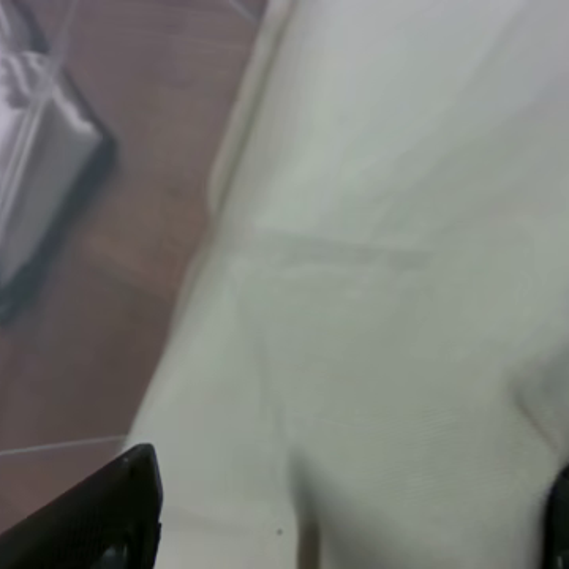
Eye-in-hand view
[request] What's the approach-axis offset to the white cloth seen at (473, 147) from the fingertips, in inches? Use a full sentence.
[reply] The approach-axis offset between the TCP and the white cloth seen at (473, 147) is 4.1 inches.
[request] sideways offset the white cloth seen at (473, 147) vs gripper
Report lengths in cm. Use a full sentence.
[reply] Lining my fingers up with the white cloth seen at (473, 147) takes a sideways move of 4.0 centimeters to the right.
